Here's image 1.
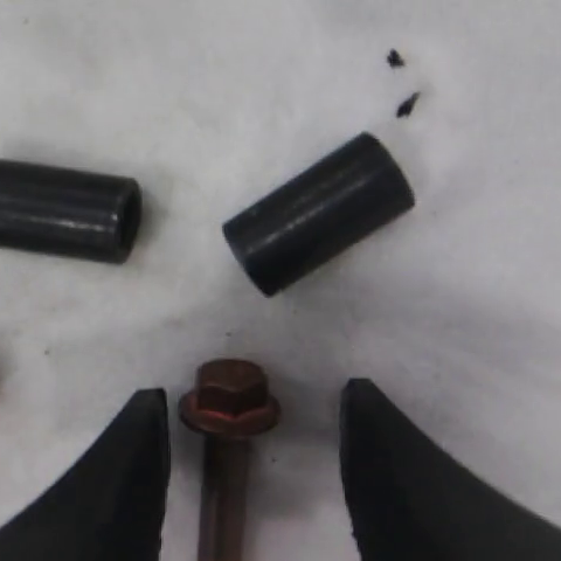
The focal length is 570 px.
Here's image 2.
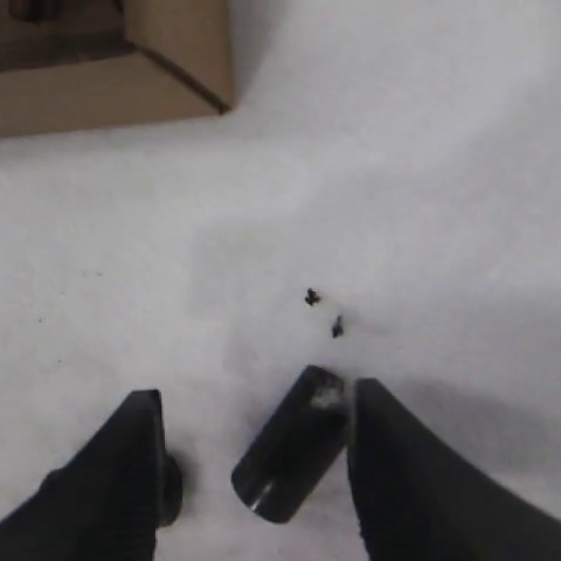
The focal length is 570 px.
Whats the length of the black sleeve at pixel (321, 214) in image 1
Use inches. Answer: 1.4 inches.
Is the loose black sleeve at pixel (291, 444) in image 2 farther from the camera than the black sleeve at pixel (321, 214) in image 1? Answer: Yes.
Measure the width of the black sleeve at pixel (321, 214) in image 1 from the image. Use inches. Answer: 0.7 inches.
